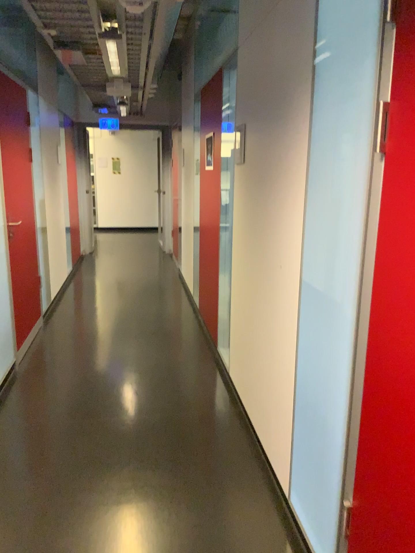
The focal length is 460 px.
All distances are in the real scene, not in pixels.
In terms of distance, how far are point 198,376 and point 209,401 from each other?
0.39 m

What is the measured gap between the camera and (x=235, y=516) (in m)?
1.96

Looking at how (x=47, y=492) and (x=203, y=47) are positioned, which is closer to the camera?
(x=47, y=492)

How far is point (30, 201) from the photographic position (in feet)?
11.6

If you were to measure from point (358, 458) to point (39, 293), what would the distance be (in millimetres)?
3272

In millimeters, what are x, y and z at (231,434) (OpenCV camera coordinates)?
(136, 903, 2545)

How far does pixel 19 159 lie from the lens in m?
3.38

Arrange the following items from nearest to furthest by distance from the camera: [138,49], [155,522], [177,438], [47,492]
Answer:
1. [155,522]
2. [47,492]
3. [177,438]
4. [138,49]

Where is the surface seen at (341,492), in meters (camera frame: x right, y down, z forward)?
(0.41, 0.68, 1.41)

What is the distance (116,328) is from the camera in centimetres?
419

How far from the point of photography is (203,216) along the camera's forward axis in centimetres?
384

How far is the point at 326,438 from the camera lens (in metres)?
1.55

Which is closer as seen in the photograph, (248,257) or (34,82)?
(248,257)

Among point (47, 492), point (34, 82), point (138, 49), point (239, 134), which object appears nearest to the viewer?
point (47, 492)

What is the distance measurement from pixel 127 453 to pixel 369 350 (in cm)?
158

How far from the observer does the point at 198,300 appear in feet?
13.5

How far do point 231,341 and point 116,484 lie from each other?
1.27 m

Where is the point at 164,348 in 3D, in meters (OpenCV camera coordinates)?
(-0.35, 0.63, 3.78)

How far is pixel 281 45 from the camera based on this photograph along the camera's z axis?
6.21 ft

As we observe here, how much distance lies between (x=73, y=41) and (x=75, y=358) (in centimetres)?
232

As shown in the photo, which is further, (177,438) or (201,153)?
(201,153)

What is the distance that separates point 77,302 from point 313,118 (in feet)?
12.4

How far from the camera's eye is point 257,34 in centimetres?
228
